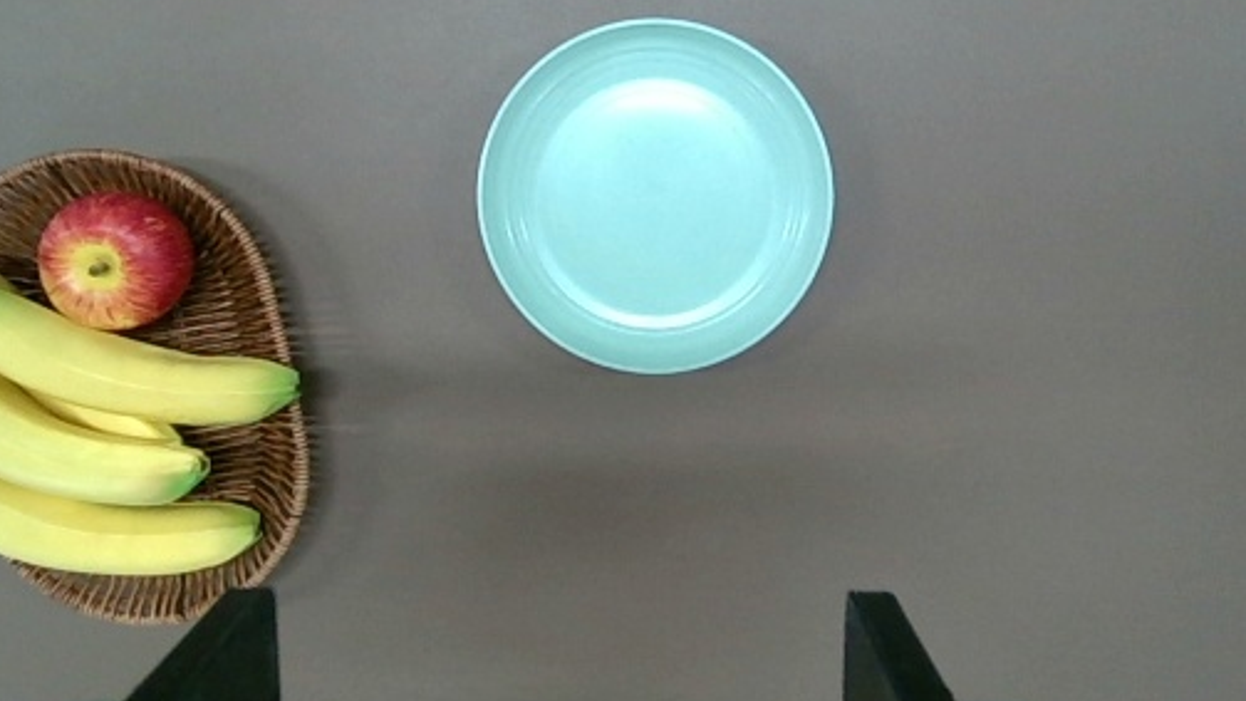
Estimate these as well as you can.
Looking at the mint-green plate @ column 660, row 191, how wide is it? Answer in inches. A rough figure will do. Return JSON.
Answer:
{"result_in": 8}
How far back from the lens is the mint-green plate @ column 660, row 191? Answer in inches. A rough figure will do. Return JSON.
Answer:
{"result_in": 22}
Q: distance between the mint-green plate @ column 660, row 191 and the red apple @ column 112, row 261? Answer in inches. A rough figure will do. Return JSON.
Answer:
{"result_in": 12}
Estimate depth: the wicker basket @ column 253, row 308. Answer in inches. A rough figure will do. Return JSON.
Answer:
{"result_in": 21}
